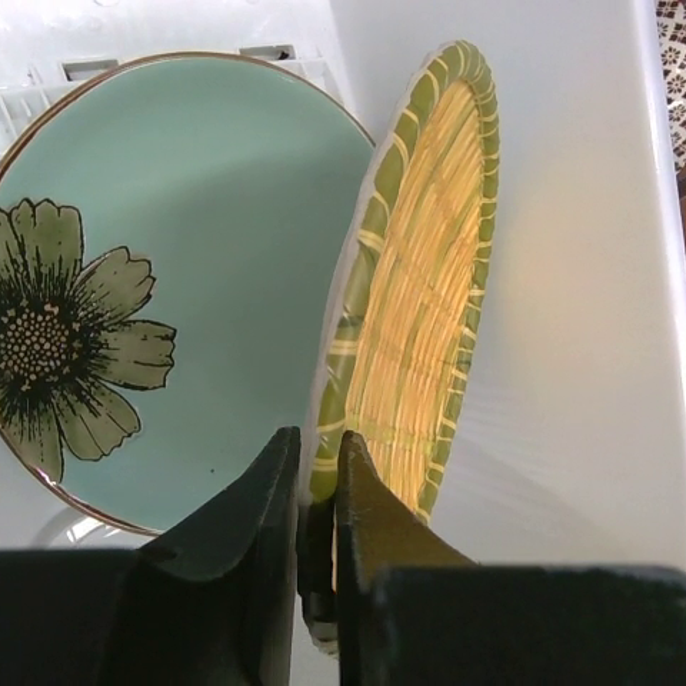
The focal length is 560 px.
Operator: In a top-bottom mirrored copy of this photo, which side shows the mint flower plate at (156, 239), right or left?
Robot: left
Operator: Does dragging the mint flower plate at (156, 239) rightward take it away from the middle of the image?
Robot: no
